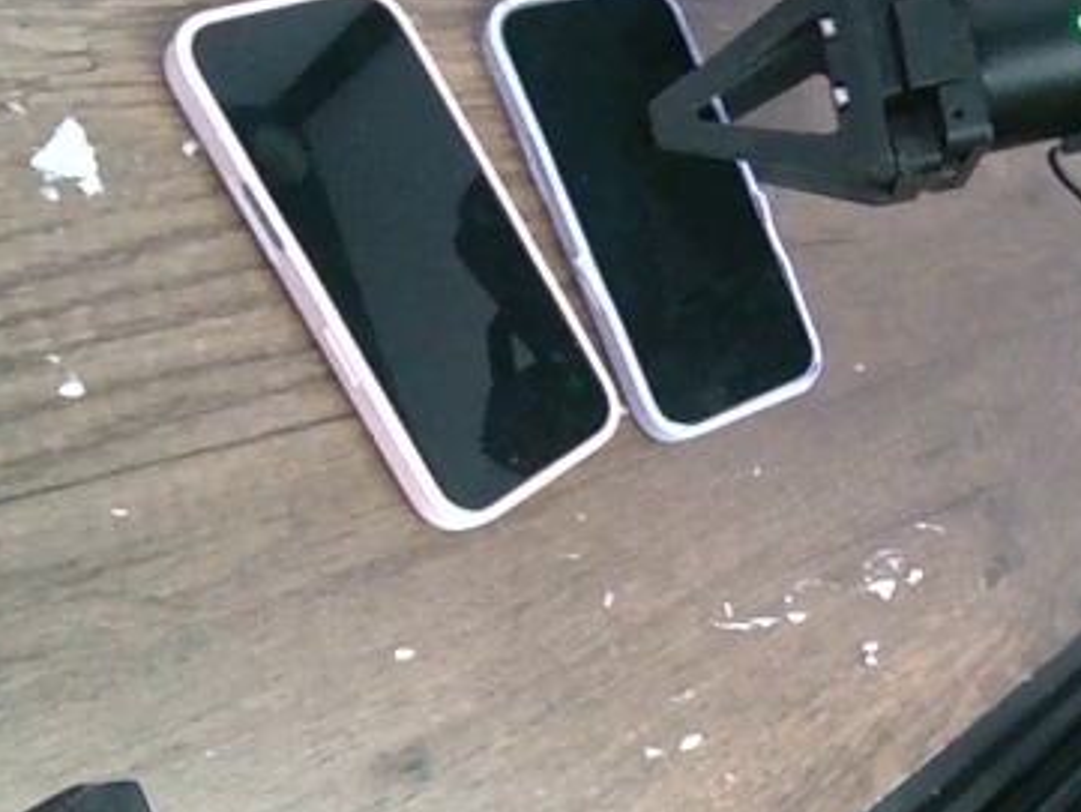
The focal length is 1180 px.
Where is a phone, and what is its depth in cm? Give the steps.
Pixel: (330, 124)
Opposite edges: (258, 0), (541, 487)
Size in the image = √((541 - 258)² + (487 - 0)²) = 563 px
Real size ≈ 15.2 cm
Depth = focal length · real size / size in the image = 1180 · 15.2 / 563 = 31.9 cm
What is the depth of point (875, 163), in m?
0.346
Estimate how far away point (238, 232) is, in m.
0.305
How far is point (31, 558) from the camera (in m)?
0.253
